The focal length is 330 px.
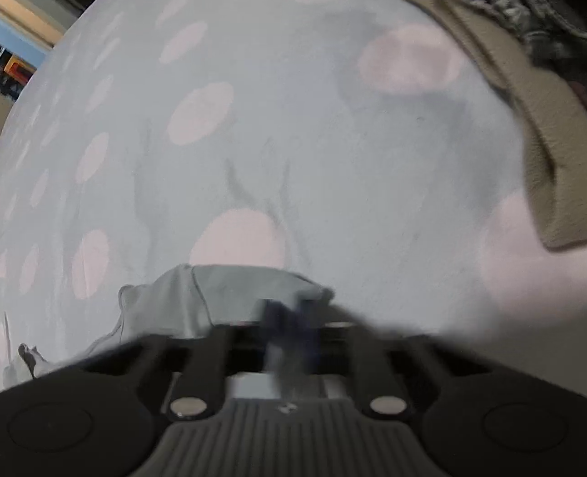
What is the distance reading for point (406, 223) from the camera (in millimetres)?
165

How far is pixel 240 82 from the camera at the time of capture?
258mm

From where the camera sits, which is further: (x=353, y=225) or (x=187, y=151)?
(x=187, y=151)

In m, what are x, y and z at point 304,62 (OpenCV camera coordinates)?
(0.008, -0.132, 0.233)

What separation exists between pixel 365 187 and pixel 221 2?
32.1 centimetres

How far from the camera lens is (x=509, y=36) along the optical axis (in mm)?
106

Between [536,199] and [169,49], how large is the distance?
40.1 cm

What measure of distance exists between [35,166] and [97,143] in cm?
26.3

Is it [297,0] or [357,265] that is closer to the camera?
[357,265]

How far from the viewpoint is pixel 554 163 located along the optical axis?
0.10 metres

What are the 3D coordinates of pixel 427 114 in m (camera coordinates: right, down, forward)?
(0.077, -0.071, 0.176)

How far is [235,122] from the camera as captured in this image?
9.63 inches

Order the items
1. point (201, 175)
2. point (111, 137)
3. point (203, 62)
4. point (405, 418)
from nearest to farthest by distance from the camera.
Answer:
point (405, 418) → point (201, 175) → point (203, 62) → point (111, 137)

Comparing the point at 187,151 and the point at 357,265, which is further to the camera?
the point at 187,151

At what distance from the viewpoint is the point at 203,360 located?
75 millimetres

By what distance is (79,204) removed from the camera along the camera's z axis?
0.33m

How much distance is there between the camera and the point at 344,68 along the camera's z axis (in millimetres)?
213

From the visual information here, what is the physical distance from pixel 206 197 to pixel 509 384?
216 millimetres

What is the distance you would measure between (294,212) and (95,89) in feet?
1.45

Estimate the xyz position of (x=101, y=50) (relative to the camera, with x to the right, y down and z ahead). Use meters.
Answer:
(-0.367, -0.357, 0.501)

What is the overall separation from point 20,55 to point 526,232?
3.58 metres

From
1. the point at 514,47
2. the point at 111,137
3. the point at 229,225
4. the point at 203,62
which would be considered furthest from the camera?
the point at 111,137

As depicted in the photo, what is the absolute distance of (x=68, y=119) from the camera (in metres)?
0.45
